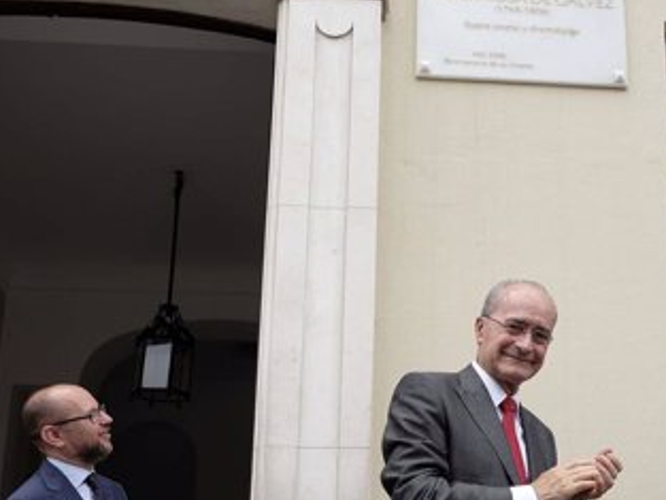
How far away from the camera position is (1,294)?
1038 cm

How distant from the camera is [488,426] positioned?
10.3 ft

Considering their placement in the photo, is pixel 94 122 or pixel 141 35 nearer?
pixel 141 35

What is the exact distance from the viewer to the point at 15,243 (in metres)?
10.00

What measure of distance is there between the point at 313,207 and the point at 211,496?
8044mm

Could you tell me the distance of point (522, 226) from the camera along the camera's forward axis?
498 centimetres

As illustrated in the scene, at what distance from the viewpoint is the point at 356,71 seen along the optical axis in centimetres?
511

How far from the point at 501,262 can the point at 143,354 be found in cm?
364

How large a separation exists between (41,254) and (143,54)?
12.0 ft

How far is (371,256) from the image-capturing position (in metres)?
4.79

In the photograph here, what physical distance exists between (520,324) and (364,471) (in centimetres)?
153

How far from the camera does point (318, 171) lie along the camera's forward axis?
195 inches

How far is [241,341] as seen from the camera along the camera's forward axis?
38.7ft

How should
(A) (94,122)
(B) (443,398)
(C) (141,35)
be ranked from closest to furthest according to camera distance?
(B) (443,398) → (C) (141,35) → (A) (94,122)

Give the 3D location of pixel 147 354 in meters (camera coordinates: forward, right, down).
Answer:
(7.82, -1.26, 0.72)

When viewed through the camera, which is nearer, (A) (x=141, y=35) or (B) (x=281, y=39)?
(B) (x=281, y=39)

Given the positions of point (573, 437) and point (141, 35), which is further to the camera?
point (141, 35)

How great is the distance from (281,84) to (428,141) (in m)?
0.71

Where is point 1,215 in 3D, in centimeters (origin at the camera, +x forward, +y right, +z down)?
(946, -266, -26)

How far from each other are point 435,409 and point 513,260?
193 cm

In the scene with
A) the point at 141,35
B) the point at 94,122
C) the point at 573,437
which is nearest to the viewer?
the point at 573,437

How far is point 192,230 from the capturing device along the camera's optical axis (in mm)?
9636

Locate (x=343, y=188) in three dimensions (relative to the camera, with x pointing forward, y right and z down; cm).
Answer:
(492, 5, -27)
